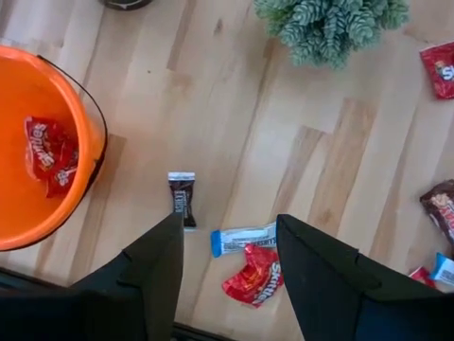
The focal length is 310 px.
Pointing the TCP at the red wrapper at column 252, row 287 means moving it in the image down.
Along the gripper's pointing direction, the red wrapper at column 252, row 287 lies ahead of the fingertips by eight inches.
For the fingers to line up with the red wrapper at column 252, row 287, the hand should shift two inches right.
